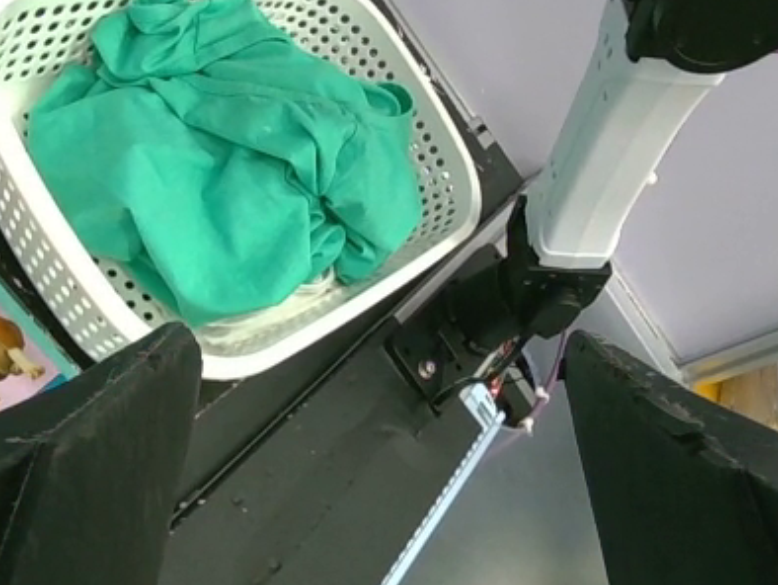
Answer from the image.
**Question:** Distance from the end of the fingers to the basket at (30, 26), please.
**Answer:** 360mm

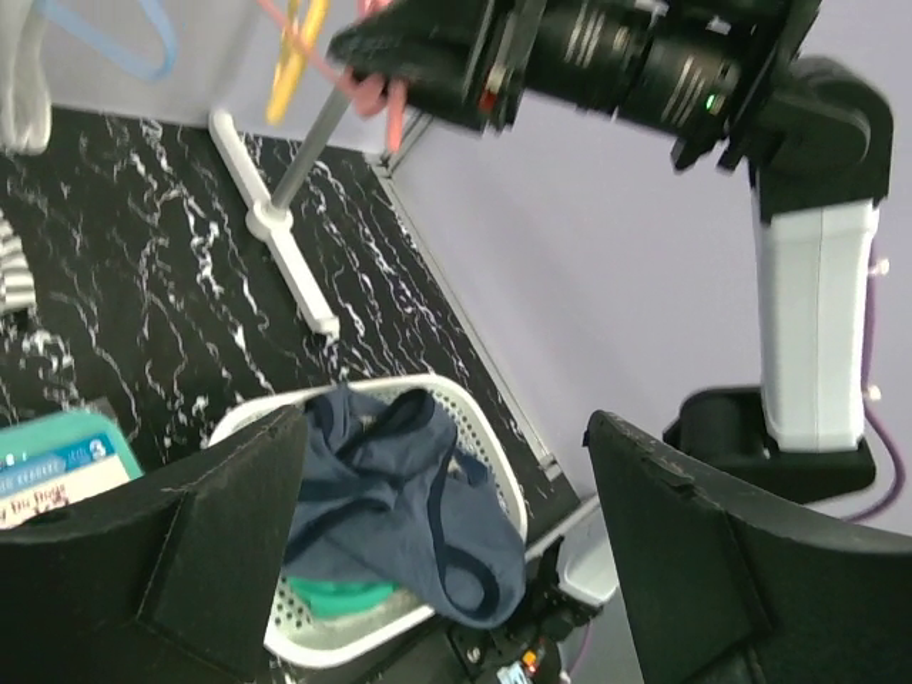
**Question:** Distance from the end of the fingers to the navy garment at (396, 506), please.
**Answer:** 420mm

